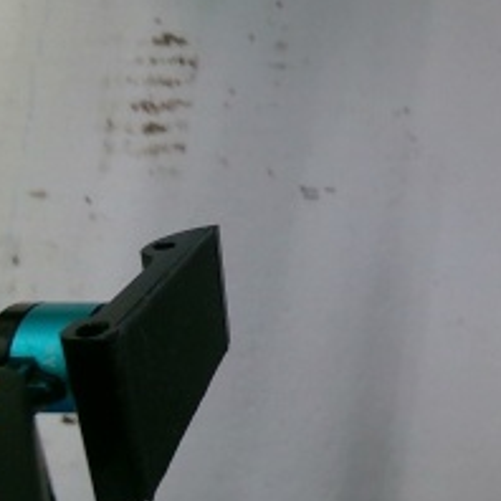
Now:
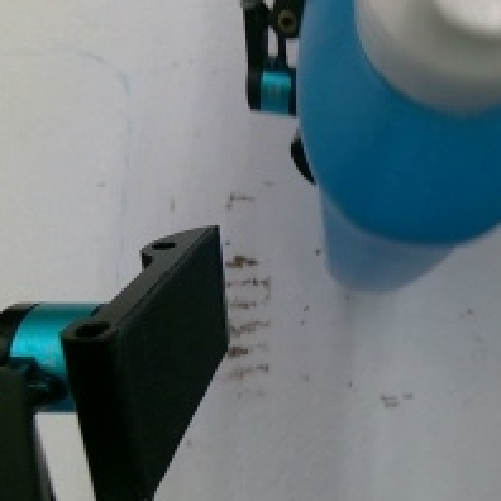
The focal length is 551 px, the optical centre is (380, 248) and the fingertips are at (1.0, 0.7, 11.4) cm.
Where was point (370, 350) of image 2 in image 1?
[296, 140]
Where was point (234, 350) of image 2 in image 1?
[153, 128]
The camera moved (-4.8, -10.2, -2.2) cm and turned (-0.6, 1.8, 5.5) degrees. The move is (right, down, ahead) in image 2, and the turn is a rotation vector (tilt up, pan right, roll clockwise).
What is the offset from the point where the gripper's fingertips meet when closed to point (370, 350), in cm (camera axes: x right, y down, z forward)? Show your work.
Same point in image 1: (296, 140)
Lens distortion: small
Without the rotation = (296, 140) rotated by (0.6, -1.8, -5.5) degrees = (268, 143)
Shift in y = 143 - 350 = -207 px
Pixels from centre = 143 - 248 = -105 px
Depth = (focal length × move down - pixels from centre × move ahead) / shift = (551 × (-10.2) - (-105) × (-2.2)) / (-207) = (-5620.2 - 231) / (-207) = -5851.2 / (-207) = 28.3 cm
Right of the camera = (x - centre x) × depth / focal length = (370 - 380) × 28.3 / 551 = -0.5 cm
Down from the camera = (y - centre y) × depth / focal length = (350 - 248) × 28.3 / 551 = 5.2 cm
From the fingertips = (right, down, depth) - fingertips = (-0.5, 5.2, 28.3) - (1.0, 0.7, 11.4) = (-1.5, 4.5, 16.9) cm
Between the fingers? no
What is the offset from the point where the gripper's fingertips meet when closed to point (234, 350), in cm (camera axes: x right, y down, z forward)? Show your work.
Same point in image 1: (153, 128)
Lens distortion: small
Without the rotation = (153, 128) rotated by (0.6, -1.8, -5.5) degrees = (121, 144)
Shift in y = 144 - 350 = -206 px
Pixels from centre = 144 - 248 = -104 px
Depth = (focal length × move down - pixels from centre × move ahead) / shift = (551 × (-10.2) - (-104) × (-2.2)) / (-206) = (-5620.2 - 228.8) / (-206) = -5849 / (-206) = 28.4 cm
Right of the camera = (x - centre x) × depth / focal length = (234 - 380) × 28.4 / 551 = -7.5 cm
Down from the camera = (y - centre y) × depth / focal length = (350 - 248) × 28.4 / 551 = 5.3 cm
From the fingertips = (right, down, depth) - fingertips = (-7.5, 5.3, 28.4) - (1.0, 0.7, 11.4) = (-8.5, 4.6, 17.0) cm
Between the fingers? no
